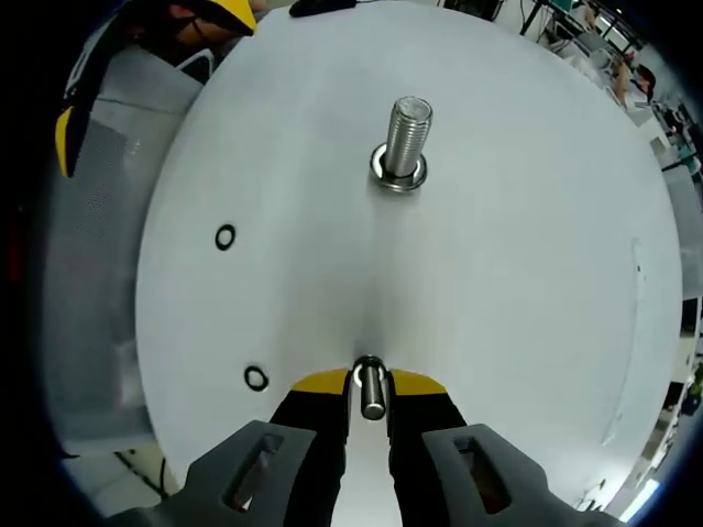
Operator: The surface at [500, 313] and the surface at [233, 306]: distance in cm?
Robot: Around 17.8 cm, point to point.
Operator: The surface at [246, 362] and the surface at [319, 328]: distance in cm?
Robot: Around 5.8 cm, point to point.
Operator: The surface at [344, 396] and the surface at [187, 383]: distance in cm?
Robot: Around 14.9 cm, point to point.
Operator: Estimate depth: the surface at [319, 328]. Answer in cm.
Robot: The depth is 13.6 cm.
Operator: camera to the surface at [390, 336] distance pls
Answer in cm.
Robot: Approximately 13.3 cm.
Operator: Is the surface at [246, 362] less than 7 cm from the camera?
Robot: No.
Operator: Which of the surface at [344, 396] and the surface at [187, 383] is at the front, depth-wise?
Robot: The surface at [344, 396], it seems.
